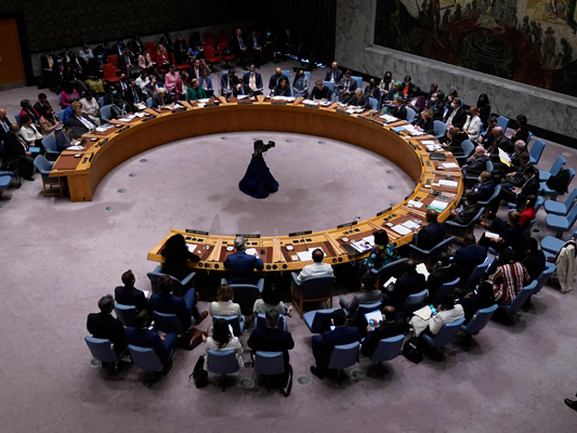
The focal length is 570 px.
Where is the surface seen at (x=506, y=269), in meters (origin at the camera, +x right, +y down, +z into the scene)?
(2.87, 0.69, 7.54)

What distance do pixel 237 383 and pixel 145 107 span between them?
8.64 metres

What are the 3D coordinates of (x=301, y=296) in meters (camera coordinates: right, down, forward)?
(0.17, 1.06, 7.55)

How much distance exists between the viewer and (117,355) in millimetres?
6459

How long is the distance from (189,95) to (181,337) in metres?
8.49

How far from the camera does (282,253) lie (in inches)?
314

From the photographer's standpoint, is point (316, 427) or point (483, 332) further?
point (483, 332)

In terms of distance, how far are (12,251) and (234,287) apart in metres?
4.23

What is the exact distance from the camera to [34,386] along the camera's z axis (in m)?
6.51

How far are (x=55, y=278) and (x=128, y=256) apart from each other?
1.14m

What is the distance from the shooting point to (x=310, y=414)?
6255 millimetres

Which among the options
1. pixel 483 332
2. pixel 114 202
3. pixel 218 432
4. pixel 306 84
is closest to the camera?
pixel 218 432

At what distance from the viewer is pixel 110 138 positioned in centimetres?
1157

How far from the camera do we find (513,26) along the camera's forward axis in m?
13.7

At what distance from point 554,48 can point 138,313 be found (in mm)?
11441

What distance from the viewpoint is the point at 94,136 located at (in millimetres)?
11603

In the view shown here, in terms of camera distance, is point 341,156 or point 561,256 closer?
point 561,256

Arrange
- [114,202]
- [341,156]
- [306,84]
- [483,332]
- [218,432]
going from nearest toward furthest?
[218,432], [483,332], [114,202], [341,156], [306,84]

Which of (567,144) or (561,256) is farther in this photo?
(567,144)

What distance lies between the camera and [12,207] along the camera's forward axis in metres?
10.4

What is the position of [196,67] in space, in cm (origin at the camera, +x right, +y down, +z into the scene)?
(-254, -410, 1552)

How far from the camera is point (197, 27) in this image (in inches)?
793

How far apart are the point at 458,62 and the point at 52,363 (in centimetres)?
1279
